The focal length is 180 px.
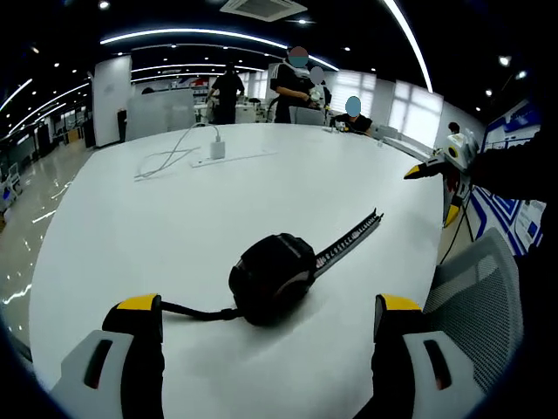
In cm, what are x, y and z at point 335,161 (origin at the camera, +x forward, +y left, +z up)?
(66.6, -23.1, 19.4)

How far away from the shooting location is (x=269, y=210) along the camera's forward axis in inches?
13.60

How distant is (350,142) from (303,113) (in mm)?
569

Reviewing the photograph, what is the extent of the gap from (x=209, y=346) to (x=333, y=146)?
0.981 meters

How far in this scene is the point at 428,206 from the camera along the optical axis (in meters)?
0.487

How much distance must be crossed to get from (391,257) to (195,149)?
0.663 meters

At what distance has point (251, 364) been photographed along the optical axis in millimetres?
132

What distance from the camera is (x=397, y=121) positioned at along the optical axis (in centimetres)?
403.4

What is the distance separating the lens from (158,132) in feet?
2.825

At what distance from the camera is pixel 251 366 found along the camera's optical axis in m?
0.130

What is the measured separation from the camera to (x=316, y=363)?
0.457 feet

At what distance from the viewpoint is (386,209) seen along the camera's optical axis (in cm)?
41.9

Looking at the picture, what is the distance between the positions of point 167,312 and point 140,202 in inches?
10.21

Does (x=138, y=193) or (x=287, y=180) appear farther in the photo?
(x=287, y=180)

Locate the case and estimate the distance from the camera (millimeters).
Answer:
(272, 275), 135 millimeters

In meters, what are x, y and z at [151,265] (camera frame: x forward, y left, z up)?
(0.204, 0.169, -0.073)

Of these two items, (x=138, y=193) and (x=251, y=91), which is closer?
(x=138, y=193)

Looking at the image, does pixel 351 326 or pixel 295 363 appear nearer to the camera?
pixel 295 363
